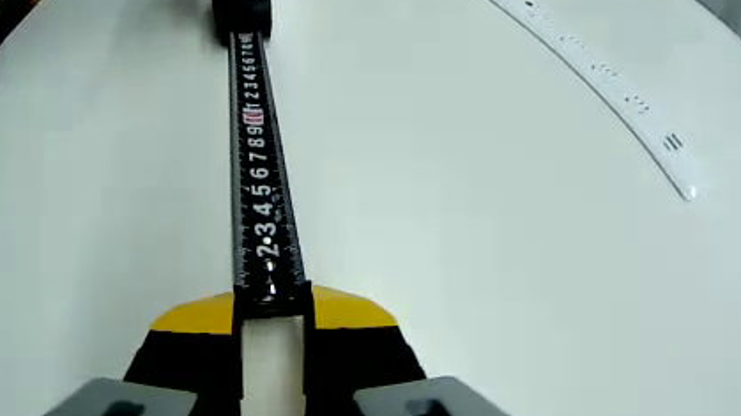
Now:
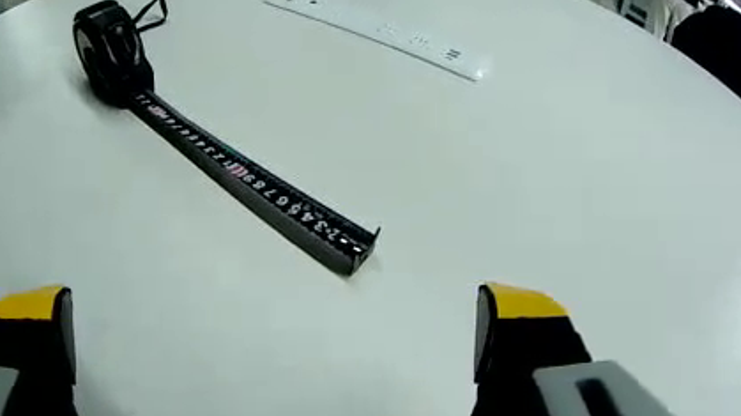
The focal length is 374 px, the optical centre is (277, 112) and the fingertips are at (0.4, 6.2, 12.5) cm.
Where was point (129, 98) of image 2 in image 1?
[231, 34]
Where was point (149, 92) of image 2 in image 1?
[259, 37]
